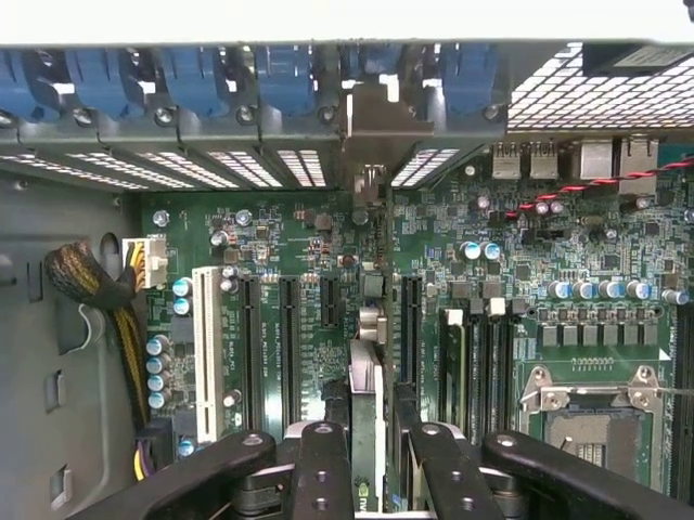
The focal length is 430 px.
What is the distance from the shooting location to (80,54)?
90mm

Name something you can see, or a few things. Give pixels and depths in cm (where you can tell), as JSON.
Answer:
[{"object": "gpu", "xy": [367, 358]}, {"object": "green motherboard", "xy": [519, 272], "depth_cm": 21.8}]

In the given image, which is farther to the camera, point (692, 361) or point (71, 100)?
point (692, 361)

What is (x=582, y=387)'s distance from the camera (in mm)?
218

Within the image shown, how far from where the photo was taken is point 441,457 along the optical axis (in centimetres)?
9.1

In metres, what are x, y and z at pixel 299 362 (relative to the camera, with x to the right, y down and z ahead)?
(-0.024, 0.050, 0.220)

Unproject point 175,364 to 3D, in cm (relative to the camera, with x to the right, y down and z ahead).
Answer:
(-8.8, 5.1, 21.9)

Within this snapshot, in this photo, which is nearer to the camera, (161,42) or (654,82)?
(161,42)

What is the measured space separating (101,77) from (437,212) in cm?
16.1

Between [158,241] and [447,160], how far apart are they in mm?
144

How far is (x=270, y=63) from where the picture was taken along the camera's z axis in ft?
0.296

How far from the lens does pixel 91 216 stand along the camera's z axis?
0.185 m

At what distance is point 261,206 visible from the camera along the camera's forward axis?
21.7 cm

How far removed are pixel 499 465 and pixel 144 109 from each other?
4.66 inches

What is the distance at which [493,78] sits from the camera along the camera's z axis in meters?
0.094

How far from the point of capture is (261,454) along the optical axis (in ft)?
0.309

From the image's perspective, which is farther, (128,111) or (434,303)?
(434,303)

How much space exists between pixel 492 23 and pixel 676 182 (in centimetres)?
21.1
